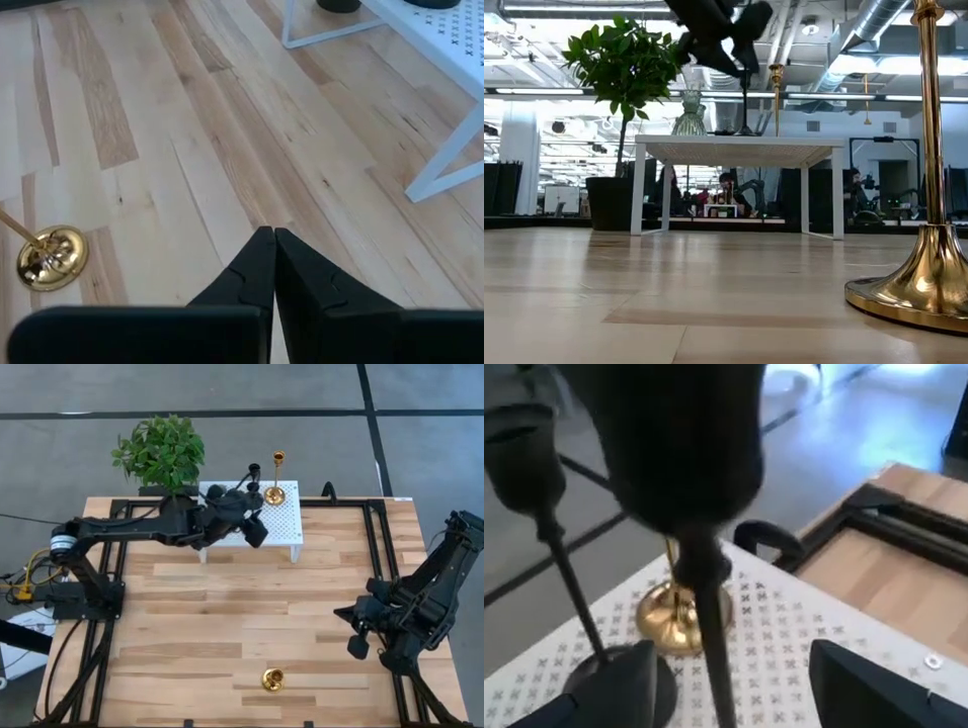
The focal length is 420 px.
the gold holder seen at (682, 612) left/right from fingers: Left: 21 millimetres
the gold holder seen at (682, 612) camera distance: 277 millimetres
